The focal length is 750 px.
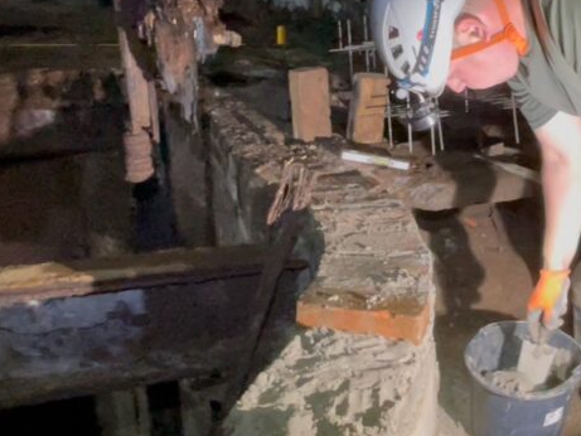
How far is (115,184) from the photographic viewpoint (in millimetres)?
5114

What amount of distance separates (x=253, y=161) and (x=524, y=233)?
151cm

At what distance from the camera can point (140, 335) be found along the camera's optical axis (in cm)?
284

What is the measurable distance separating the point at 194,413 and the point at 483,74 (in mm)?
2228

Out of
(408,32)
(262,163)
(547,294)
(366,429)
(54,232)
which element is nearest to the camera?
(366,429)

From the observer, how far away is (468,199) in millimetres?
3204

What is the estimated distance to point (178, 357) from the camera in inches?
114

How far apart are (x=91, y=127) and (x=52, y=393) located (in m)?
2.23

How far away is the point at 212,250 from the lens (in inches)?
115

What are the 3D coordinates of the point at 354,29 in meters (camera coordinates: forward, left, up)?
(6.65, -0.58, 1.67)

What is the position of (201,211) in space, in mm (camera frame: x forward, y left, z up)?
(4518, 509, 40)

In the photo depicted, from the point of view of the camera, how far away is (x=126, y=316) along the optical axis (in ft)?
9.19

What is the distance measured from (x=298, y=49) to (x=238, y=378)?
3966mm

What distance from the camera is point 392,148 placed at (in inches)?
141

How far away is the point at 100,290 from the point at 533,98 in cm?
160

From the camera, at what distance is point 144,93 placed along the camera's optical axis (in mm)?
3841

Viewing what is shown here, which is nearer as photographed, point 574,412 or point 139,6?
point 574,412

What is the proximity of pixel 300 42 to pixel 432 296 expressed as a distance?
15.6ft

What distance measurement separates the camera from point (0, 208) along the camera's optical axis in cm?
524

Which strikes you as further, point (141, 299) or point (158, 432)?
point (158, 432)

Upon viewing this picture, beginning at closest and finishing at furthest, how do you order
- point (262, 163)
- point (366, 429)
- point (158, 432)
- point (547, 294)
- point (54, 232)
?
point (366, 429), point (547, 294), point (262, 163), point (158, 432), point (54, 232)

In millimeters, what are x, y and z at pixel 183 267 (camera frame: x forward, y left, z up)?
(2783, 376, -179)

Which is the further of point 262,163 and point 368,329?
point 262,163
